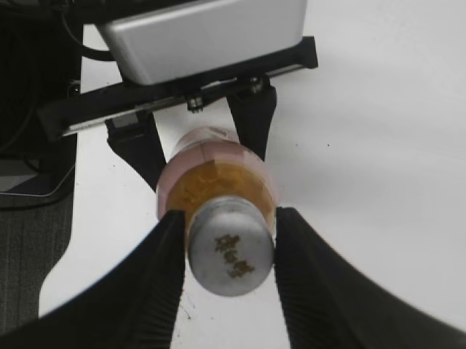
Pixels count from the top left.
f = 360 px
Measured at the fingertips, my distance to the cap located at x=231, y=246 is 0.7 centimetres.
